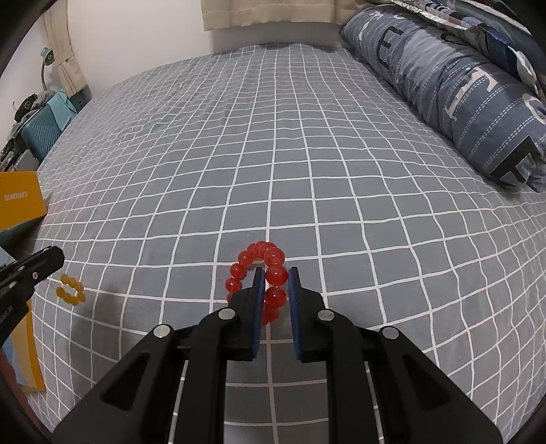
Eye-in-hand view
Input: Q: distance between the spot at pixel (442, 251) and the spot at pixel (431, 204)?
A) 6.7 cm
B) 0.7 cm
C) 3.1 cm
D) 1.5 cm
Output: A)
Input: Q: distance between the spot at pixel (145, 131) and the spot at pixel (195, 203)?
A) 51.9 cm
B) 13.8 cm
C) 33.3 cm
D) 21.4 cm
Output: C)
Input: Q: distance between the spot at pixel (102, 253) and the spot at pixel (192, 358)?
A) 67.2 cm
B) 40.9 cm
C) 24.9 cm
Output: C)
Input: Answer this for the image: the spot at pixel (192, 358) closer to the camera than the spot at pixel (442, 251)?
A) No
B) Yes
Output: B)
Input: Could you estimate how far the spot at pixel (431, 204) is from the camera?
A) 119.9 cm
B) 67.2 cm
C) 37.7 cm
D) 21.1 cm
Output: D)
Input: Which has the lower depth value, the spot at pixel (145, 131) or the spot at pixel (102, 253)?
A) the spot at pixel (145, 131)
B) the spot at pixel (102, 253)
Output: B)
